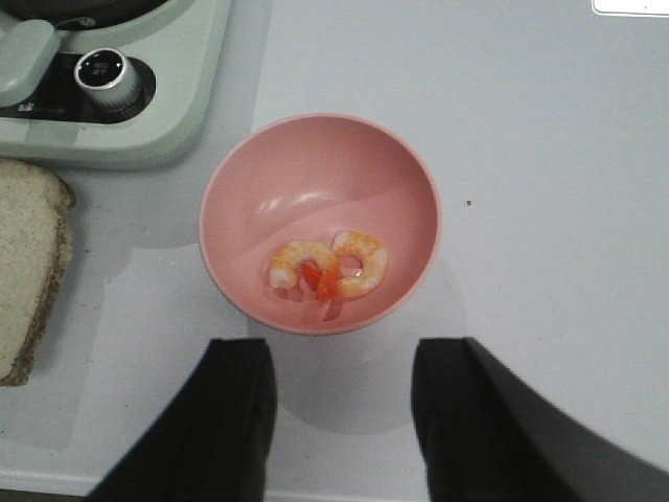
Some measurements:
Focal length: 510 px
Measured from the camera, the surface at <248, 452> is 8.2 cm away.
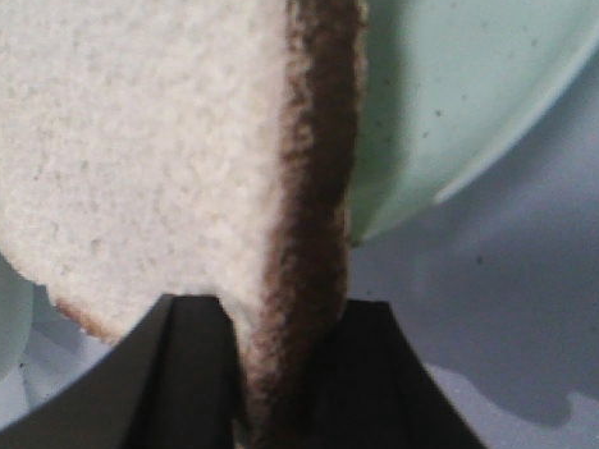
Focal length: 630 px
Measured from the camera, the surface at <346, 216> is 9.0 cm away.
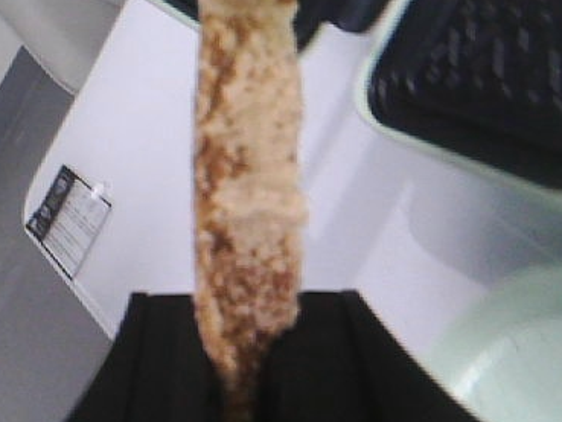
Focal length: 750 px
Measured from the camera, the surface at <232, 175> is 9.1 cm away.
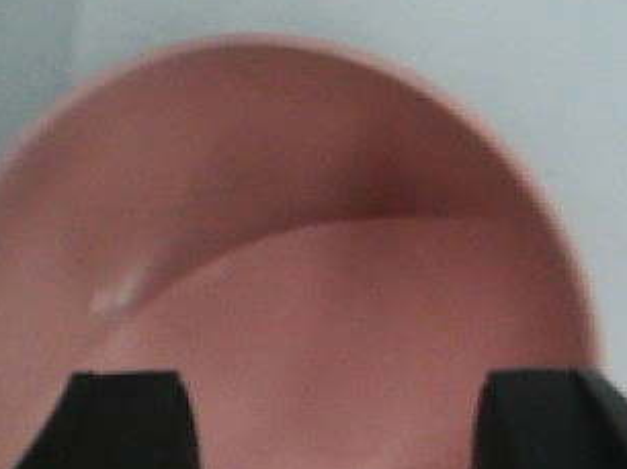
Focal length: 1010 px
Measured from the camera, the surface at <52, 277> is 23.2 cm away.
